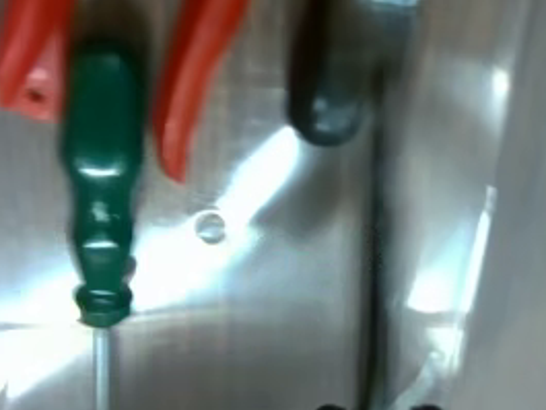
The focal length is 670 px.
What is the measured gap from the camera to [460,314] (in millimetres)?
208

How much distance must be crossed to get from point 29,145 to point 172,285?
0.172 ft

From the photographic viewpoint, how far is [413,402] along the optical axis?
22.5 centimetres

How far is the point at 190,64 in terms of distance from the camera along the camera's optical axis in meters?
0.15

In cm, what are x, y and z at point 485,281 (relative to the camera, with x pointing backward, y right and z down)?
(-20.3, 6.7, 2.4)

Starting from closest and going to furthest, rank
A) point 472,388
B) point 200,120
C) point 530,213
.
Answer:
point 200,120 → point 530,213 → point 472,388

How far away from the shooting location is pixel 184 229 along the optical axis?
0.19m

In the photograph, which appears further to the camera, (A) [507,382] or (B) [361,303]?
(A) [507,382]

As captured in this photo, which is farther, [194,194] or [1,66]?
[194,194]

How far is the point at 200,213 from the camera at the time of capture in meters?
0.18

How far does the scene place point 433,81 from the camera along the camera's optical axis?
17.1 cm

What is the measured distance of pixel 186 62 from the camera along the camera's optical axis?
146 mm

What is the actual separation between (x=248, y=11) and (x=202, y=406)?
124 millimetres

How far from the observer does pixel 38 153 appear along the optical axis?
0.566 feet

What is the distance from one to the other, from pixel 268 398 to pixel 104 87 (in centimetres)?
11.6

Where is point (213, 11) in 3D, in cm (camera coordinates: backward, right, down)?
(-14.2, -1.2, -4.0)

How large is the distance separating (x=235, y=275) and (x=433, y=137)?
2.67 inches

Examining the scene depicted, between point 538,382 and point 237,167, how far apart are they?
0.442 feet

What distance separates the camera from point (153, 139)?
17.1cm

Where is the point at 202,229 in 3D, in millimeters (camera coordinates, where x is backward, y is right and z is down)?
(-186, -18, 7)

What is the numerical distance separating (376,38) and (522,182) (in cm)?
7.1

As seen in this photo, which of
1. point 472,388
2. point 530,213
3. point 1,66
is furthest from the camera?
point 472,388

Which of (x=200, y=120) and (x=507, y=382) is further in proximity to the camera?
(x=507, y=382)
